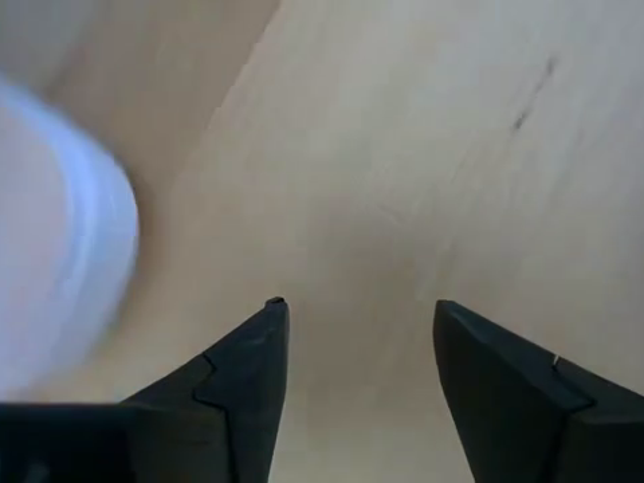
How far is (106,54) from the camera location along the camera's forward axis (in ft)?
0.418

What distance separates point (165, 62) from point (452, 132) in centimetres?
8.6

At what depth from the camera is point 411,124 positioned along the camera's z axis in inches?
4.85

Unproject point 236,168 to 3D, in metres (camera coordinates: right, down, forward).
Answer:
(-0.024, -0.021, 0.124)

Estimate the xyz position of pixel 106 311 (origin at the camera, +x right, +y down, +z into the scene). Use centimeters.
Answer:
(-6.2, 2.0, 12.2)

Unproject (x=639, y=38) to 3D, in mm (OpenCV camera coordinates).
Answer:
(88, -56, 122)

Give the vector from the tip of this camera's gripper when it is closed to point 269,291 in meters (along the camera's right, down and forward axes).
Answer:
(-0.022, -0.006, 0.013)

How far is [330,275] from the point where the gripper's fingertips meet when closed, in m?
0.017

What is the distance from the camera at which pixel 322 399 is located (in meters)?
0.121

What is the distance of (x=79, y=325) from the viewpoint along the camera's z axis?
4.61 inches

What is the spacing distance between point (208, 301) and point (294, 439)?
4.6 cm

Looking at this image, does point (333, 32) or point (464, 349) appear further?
point (333, 32)

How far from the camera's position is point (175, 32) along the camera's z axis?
12.7 cm

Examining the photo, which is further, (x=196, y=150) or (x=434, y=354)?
(x=196, y=150)

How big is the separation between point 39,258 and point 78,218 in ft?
0.048

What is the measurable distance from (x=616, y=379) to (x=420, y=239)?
0.065m

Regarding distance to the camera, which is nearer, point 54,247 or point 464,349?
point 464,349

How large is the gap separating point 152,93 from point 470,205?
9.7 centimetres

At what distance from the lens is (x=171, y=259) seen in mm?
124

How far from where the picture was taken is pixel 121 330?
0.124m

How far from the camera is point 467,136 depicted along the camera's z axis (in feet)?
0.402

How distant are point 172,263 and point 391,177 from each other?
0.067 metres

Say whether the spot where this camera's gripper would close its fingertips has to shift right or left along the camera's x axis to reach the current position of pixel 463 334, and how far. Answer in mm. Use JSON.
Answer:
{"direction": "right", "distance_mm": 20}

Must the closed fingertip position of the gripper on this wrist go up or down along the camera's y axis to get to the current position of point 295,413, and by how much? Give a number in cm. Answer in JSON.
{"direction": "down", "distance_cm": 2.8}

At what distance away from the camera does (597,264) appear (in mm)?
120
